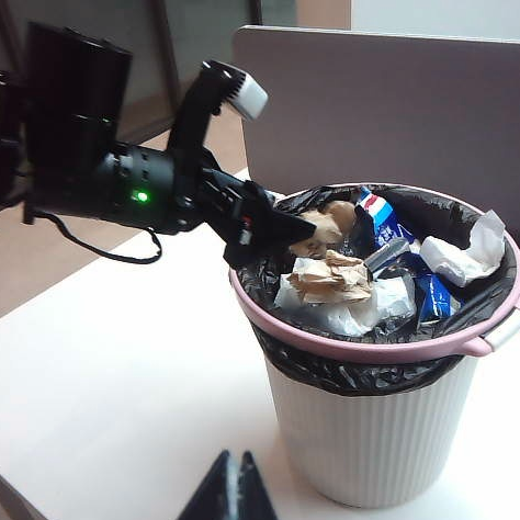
Operator: How far away along the pointing direction is the trash can from the gripper fingertips? Don't use digits.
Robot: Nine inches.
Operator: distance left right from fingers to the trash can? Don't use digits.
Robot: Three inches to the right.
